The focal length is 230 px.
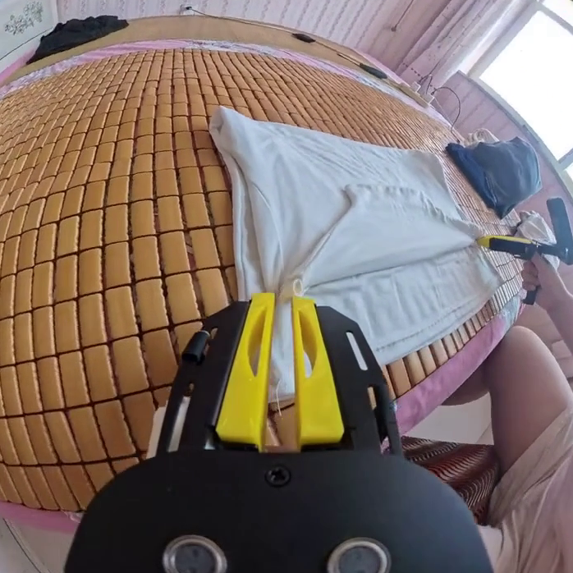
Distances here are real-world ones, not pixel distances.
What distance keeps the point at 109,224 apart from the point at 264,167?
0.531 ft

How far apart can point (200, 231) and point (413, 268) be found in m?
0.243

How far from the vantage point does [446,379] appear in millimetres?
226

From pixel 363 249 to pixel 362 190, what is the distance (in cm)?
10.1

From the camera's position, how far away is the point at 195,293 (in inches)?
6.42

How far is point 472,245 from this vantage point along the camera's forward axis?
36.6 cm

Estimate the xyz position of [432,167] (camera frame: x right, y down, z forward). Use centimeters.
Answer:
(29.5, -24.3, 38.3)

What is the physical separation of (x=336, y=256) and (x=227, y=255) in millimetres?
102

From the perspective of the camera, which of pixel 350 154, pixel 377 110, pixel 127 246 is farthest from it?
pixel 377 110

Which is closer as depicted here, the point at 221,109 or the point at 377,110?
the point at 221,109

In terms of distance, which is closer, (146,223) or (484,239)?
(146,223)

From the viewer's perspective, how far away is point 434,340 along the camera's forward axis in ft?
0.766

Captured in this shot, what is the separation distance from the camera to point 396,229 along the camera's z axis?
0.917ft

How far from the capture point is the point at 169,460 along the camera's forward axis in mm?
45

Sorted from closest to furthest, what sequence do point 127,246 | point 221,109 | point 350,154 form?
point 127,246
point 221,109
point 350,154

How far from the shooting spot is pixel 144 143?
0.207 m

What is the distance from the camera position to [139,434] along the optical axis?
0.367 ft

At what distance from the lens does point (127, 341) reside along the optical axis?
133 mm

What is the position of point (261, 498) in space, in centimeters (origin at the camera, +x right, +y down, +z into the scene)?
(-0.6, 4.8, 3.9)

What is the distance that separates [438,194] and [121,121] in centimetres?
53.3

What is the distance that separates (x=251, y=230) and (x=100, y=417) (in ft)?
0.613

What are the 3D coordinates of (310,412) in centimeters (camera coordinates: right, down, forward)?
(0.7, 3.9, 6.5)

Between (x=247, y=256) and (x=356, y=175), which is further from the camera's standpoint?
(x=356, y=175)
